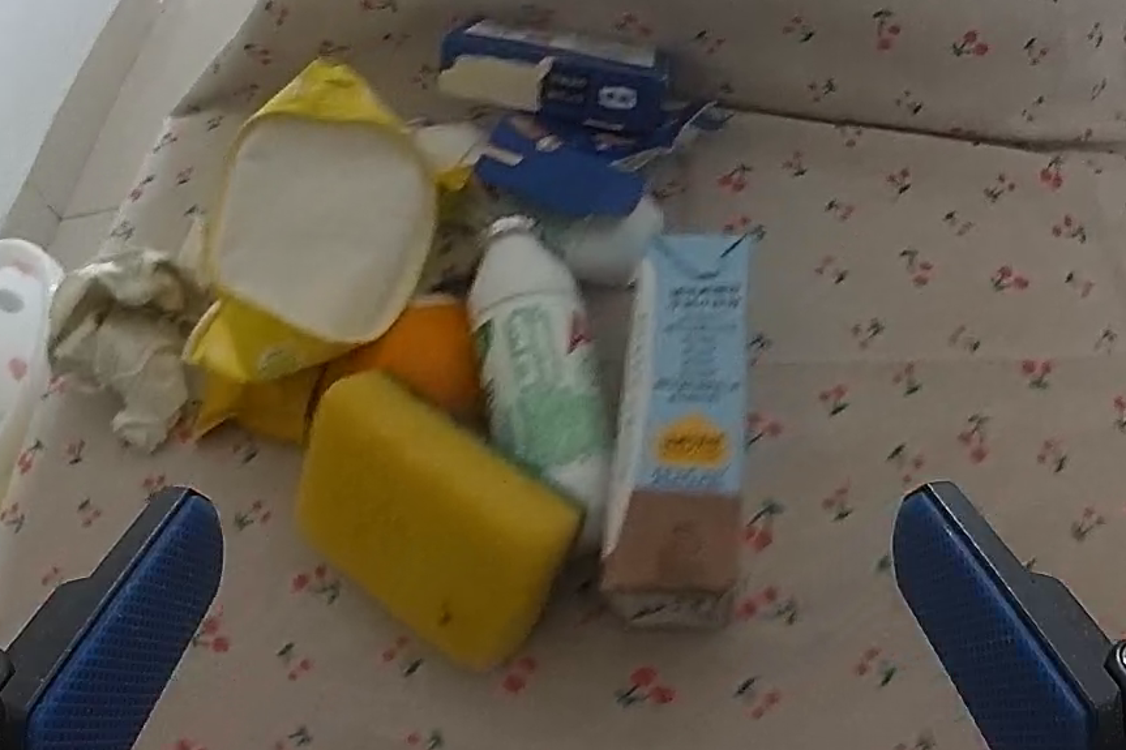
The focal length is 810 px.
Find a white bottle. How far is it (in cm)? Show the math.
Location: (531, 337)
Edges: (485, 396), (598, 374)
Apparent size = sqrt((598 - 485)^2 + (396 - 374)^2) = 115 px
Physical size: about 3.7 cm
Depth = focal length * physical size / apparent size = 810 * 3.7 / 115 = 26.1 cm
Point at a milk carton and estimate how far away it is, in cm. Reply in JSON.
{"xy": [669, 549], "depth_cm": 20.2}
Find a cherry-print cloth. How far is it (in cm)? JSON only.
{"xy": [1010, 84], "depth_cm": 31.7}
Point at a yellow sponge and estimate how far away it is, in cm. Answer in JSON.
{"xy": [459, 543], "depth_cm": 21.1}
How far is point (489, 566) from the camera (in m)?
0.207
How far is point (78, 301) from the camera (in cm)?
28.7
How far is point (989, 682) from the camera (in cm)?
7.4
